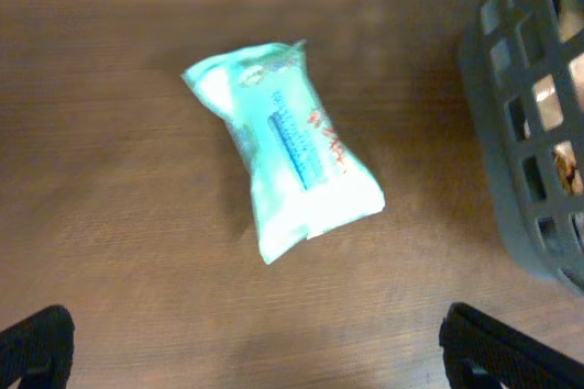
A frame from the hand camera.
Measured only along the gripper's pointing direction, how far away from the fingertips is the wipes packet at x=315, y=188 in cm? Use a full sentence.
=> Along where the gripper points, the separation between its tips and the wipes packet is 12.1 centimeters.
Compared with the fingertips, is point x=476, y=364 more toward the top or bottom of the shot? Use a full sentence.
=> Point x=476, y=364 is closer to the bottom edge than the fingertips.
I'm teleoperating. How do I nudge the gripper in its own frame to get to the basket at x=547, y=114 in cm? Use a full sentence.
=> The move that takes the tool tip to the basket, in its own frame, is 14.4 centimeters right, 3.0 centimeters up and 11.4 centimeters forward.
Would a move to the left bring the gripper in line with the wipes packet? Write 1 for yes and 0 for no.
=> 0
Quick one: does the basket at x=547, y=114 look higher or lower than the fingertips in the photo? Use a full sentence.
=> In the photo, the basket at x=547, y=114 appears higher than the fingertips.
